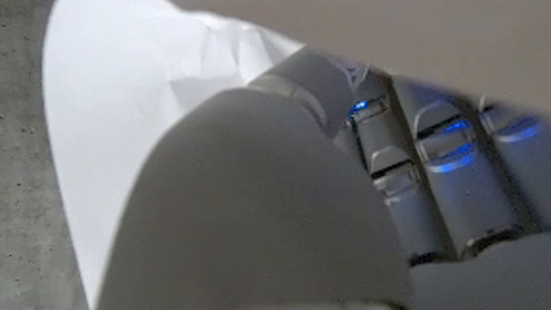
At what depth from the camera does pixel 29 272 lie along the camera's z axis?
919 mm

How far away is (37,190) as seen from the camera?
0.889 metres

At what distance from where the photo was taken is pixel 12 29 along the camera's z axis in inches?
31.42

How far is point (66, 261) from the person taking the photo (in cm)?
96.5
